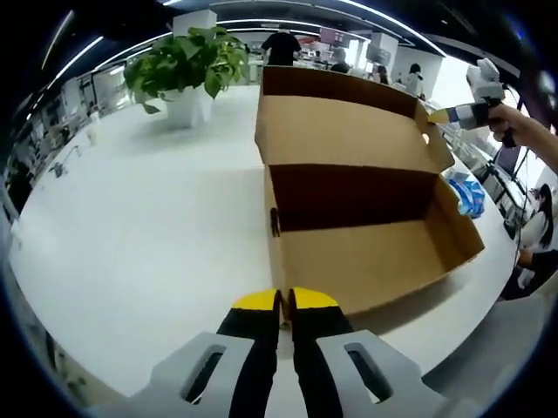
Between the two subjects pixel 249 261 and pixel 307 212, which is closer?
pixel 249 261

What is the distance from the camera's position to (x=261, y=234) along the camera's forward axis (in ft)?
0.776

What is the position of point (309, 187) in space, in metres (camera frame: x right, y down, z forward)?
(0.027, -0.022, 0.208)

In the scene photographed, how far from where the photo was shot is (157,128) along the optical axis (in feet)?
1.470

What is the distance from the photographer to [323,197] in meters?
0.219

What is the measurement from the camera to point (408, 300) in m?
0.179

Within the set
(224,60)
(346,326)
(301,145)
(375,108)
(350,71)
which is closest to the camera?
(346,326)

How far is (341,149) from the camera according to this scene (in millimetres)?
214

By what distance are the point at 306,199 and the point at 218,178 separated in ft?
0.561

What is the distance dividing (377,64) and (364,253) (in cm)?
394.9

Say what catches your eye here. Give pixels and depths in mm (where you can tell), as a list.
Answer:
- potted plant (187, 61)
- brown cardboard shoe box (366, 252): 215 mm
- white table (148, 226): 221 mm

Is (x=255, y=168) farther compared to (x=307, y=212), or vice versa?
(x=255, y=168)

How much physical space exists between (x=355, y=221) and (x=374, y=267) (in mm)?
73

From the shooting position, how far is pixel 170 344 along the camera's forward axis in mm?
127

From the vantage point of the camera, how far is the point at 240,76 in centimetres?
42.3

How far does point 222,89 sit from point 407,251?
562 mm

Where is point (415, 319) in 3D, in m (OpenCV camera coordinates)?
(0.171, 0.147, 0.163)

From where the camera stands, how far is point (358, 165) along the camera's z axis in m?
0.203
